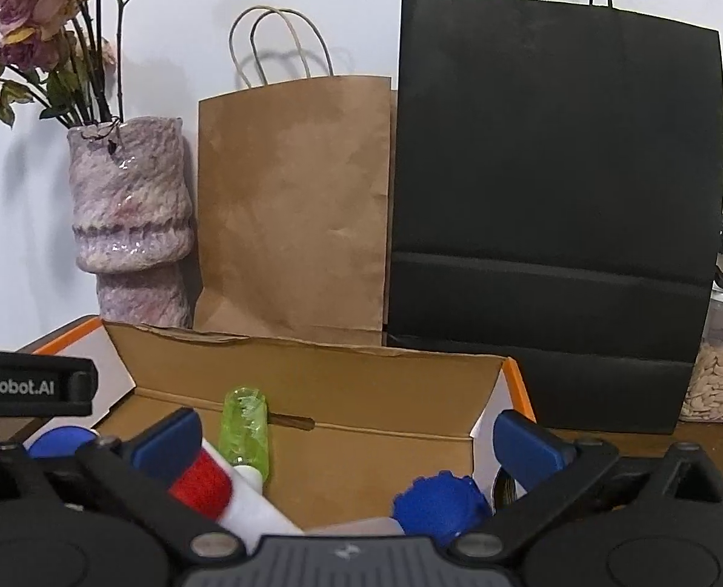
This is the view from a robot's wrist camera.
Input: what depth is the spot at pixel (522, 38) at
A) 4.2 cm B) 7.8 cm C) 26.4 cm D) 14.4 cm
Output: C
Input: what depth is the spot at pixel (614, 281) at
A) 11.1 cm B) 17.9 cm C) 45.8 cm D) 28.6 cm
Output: D
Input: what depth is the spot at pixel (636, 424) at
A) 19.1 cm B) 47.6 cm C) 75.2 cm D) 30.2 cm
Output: D
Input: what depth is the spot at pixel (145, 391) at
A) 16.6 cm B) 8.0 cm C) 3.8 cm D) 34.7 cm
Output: D
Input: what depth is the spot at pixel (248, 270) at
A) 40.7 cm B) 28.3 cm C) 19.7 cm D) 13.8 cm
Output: A
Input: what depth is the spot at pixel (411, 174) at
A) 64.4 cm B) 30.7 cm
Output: B
